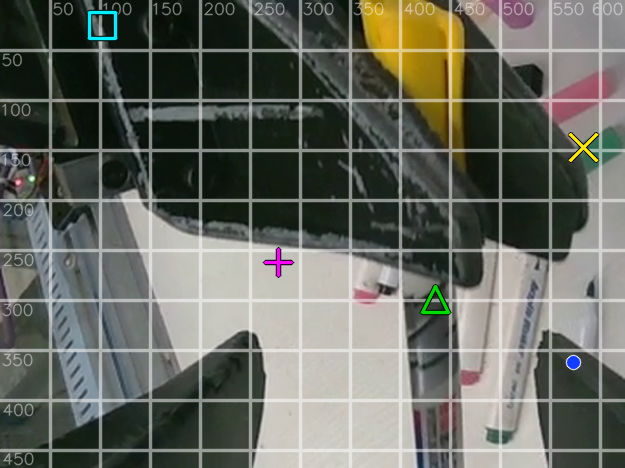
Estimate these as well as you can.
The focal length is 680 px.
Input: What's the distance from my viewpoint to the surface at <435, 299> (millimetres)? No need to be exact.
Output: 116 mm
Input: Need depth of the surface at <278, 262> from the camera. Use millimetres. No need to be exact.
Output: 403 mm
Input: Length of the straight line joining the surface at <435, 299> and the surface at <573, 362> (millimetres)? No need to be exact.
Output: 28 mm
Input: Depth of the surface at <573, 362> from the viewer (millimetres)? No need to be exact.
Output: 116 mm
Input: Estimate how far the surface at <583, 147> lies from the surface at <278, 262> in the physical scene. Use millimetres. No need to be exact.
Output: 191 mm
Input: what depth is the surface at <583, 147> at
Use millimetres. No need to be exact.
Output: 276 mm
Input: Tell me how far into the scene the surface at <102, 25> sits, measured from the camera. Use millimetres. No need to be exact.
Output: 132 mm
